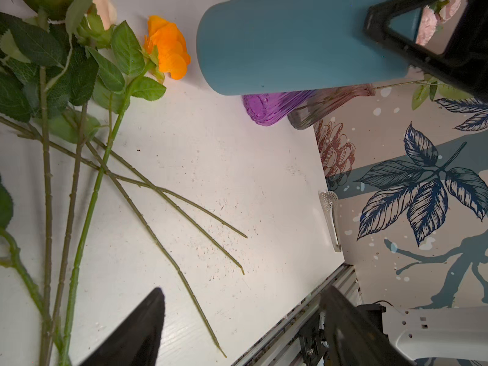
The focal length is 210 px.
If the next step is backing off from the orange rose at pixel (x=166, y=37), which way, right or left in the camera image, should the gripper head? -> Right
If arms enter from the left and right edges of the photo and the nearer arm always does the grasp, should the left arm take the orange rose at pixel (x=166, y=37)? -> Yes
